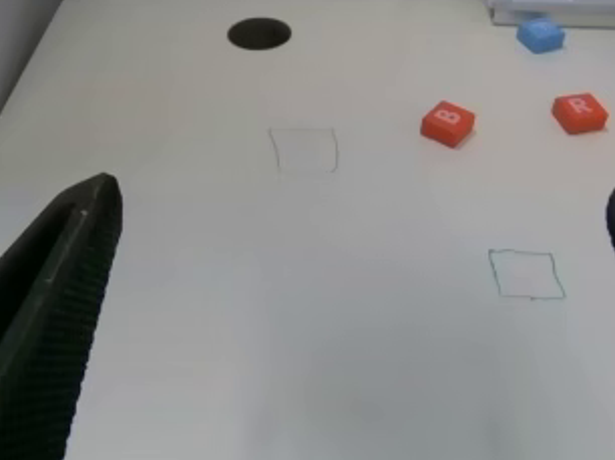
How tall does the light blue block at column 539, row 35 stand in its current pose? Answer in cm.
1.8 centimetres

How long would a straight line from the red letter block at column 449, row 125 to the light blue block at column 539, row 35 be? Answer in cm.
16.6 centimetres

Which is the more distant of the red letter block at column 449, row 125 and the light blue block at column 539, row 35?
The light blue block

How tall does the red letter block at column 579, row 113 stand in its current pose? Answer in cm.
1.8 centimetres

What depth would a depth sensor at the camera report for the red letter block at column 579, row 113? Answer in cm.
49.1 centimetres

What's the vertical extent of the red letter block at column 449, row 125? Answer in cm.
1.8 centimetres

